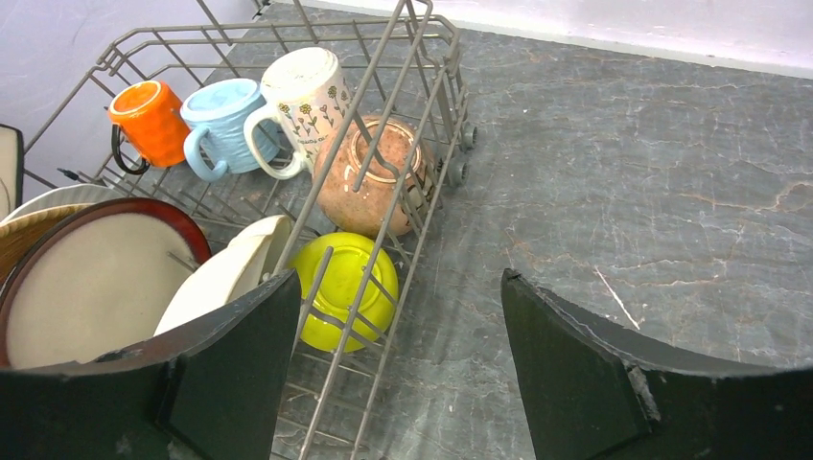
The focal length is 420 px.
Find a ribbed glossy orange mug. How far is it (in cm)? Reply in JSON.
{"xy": [145, 107], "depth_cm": 51.7}
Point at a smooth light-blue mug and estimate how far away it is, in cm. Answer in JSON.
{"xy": [219, 107], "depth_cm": 47.8}
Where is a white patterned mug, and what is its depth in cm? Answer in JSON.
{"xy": [303, 86], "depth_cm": 40.6}
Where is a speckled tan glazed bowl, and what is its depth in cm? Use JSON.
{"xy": [354, 210], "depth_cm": 38.3}
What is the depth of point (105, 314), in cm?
35.8
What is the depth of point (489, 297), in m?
0.42
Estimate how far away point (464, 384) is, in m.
0.39
